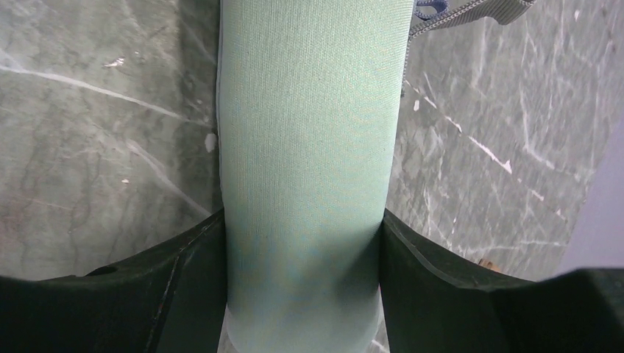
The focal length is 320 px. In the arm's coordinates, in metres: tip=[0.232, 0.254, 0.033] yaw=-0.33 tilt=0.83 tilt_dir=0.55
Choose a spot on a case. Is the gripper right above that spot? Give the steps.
Case: at (309, 147)
Going straight down, the gripper lands at: (305, 214)
Offset right in the picture ~ -0.018 m
Offset up in the picture ~ 0.038 m
Picture right, in the arm's axes = (cos(yaw), sin(yaw)) = (cos(-0.33), sin(-0.33)) = (0.946, -0.324)
Picture up, in the arm's axes = (-sin(yaw), cos(yaw)) = (0.324, 0.946)
Move = offset right * picture right + offset up * picture up = -0.018 * (0.946, -0.324) + 0.038 * (0.324, 0.946) = (-0.005, 0.042) m
New position = tip + move = (0.232, 0.254) + (-0.005, 0.042) = (0.227, 0.296) m
Distance to move = sqrt((-0.005)**2 + 0.042**2) = 0.042 m
Lined up (within 0.02 m)? 0.042 >= 0.02, so no
